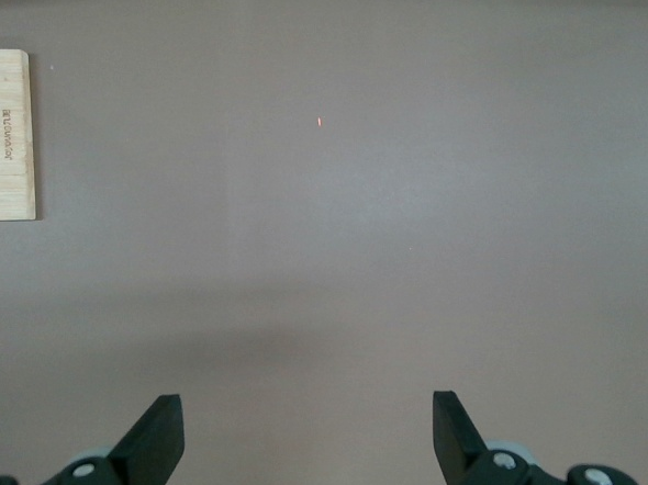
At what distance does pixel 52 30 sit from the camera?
620 mm

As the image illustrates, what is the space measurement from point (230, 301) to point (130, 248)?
16.5 cm

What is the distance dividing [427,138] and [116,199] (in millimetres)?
465

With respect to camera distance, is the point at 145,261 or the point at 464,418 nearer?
the point at 464,418

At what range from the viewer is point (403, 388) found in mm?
636

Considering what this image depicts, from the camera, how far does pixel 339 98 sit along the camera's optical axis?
624 millimetres

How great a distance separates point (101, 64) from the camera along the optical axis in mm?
622

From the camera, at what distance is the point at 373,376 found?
63.6 cm

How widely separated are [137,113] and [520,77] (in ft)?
1.859

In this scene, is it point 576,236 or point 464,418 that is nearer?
point 464,418

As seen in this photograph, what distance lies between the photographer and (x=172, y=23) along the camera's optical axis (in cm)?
62.1

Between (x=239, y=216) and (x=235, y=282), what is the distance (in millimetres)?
97

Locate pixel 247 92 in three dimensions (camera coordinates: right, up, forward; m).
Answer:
(-0.111, 0.219, 0.624)

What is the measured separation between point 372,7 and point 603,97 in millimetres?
372

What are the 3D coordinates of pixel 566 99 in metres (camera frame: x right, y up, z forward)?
(0.364, 0.216, 0.625)

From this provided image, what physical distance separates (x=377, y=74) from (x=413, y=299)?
1.108 ft

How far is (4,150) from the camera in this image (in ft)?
1.975

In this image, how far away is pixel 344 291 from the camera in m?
0.632

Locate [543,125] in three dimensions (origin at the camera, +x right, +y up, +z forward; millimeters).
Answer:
(329, 176, 626)

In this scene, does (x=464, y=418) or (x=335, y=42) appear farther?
(x=335, y=42)

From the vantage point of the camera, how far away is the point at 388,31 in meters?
0.621
